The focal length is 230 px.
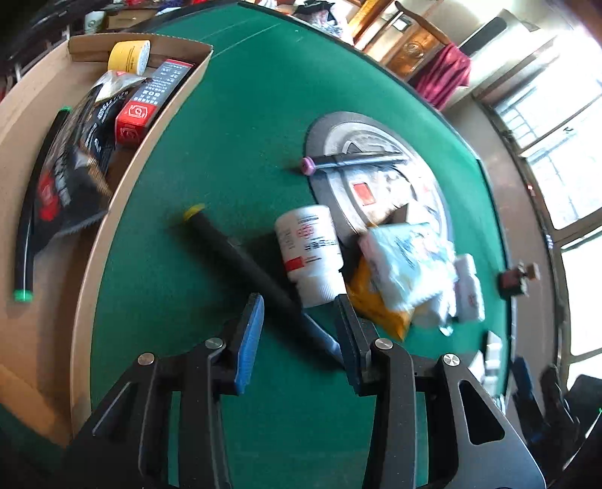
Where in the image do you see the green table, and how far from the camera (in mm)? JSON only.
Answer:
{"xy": [241, 124], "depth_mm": 174}

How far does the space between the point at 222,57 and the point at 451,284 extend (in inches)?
13.12

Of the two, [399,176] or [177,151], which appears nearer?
[177,151]

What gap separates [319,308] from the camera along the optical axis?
15.0cm

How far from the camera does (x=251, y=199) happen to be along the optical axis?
0.511 ft

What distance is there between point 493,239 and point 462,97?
5.679 feet

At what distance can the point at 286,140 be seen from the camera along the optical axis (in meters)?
0.189

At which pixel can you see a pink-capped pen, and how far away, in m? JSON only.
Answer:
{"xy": [354, 160], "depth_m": 0.198}

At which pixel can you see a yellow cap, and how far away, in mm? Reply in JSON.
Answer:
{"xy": [195, 212], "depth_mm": 127}

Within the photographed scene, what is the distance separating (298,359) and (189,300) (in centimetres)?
7.5

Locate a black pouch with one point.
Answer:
(72, 162)

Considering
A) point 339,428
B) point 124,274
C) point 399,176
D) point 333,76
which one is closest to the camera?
point 124,274

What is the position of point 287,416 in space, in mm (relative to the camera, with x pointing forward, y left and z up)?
(117, 7, -107)

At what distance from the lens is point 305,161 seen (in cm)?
17.3

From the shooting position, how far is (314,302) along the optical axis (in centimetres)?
12.4

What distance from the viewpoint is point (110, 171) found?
111 millimetres

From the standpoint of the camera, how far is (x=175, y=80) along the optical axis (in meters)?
0.123

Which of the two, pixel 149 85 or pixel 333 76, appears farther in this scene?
pixel 333 76

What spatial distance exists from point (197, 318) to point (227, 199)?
0.258 feet

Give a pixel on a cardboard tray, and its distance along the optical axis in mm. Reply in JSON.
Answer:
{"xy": [124, 196], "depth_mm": 102}

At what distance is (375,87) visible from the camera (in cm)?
33.4

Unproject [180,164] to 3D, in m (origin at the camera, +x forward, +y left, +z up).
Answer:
(0.140, 0.082, 0.057)

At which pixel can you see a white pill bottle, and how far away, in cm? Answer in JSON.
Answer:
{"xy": [310, 252], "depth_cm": 12.5}
